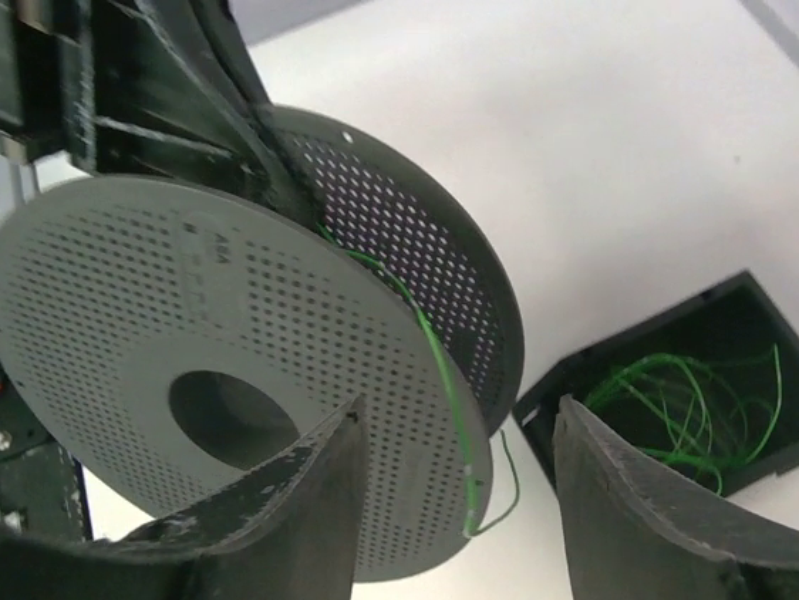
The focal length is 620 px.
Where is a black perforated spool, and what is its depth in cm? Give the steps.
Pixel: (394, 216)
Opposite edges: (314, 114), (521, 377)
Size in pixels = √((521 − 314)² + (377 − 114)²) = 335 px
Physical size ≈ 12.9 cm
Depth = focal length × physical size ÷ size in pixels = 620 × 12.9 ÷ 335 = 23.9 cm
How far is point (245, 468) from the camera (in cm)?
24.2
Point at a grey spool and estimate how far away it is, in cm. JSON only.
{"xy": [194, 327], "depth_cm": 19.4}
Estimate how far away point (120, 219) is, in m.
0.174
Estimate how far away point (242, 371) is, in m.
0.202
